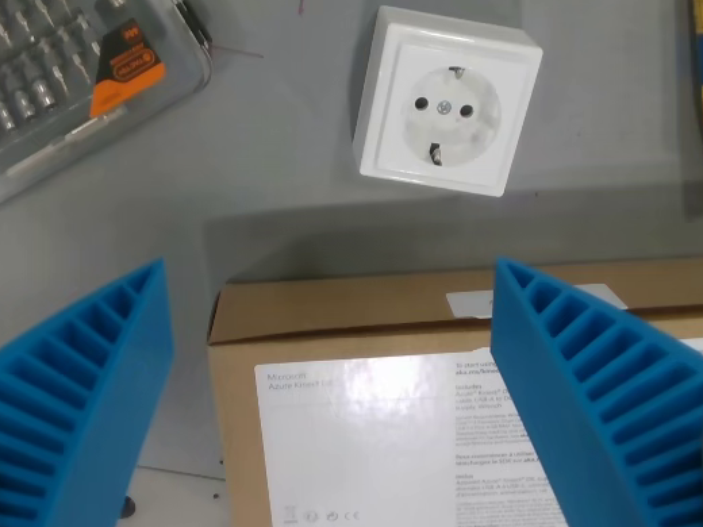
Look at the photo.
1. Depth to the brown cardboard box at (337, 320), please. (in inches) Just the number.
13.9
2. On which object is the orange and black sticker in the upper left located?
On the clear plastic bit case.
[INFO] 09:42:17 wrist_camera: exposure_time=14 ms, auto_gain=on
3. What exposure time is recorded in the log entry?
14 ms
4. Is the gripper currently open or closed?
The gripper is open.
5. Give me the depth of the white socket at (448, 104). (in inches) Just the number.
13.3
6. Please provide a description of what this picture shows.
The picture shows two blue gripper fingers above a grey surface holding a white wall socket, a labelled cardboard box and a clear case of screwdriver bits.
